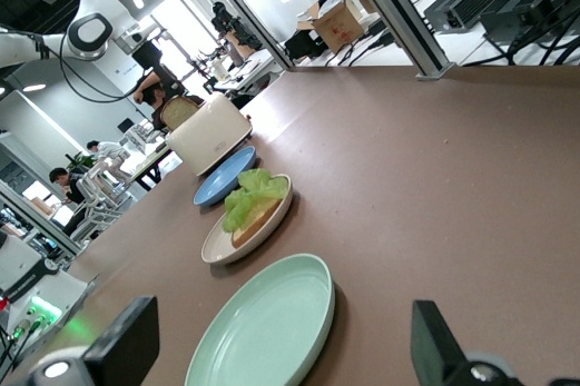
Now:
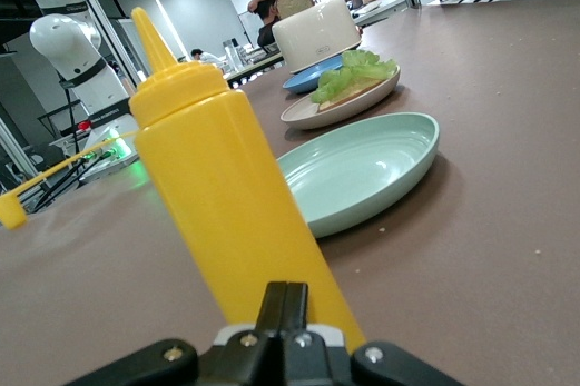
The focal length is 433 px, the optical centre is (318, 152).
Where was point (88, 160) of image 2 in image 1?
[17, 339]
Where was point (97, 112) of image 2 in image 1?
[12, 286]
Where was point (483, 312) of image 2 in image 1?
out of view
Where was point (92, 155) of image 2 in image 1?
[20, 331]
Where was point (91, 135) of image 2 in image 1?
[12, 310]
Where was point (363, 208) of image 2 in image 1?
[292, 384]
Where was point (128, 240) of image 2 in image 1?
out of view
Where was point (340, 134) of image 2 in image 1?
[257, 280]
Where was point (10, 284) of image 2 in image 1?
out of view
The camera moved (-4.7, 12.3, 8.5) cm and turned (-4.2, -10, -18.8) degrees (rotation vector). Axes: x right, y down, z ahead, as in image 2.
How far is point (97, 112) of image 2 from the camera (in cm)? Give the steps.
Same point in image 1: (12, 286)
Lens distortion: small
Corrected for the turn = (12, 286) rotated by (4.2, 10, 18.8) degrees = (97, 159)
Shift in y = 159 - 112 = 47 px
Pixels from centre = 159 - 152 = 7 px
Depth = (focal length × move down - pixels from centre × move ahead) / shift = (433 × 12.3 - 7 × 8.5) / 47 = (5325.9 - 59.5) / 47 = 5266.4 / 47 = 112.1 cm
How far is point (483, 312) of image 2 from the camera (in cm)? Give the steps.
Same point in image 1: out of view, so can't triangulate
Depth by eye ≈ 19.7 cm
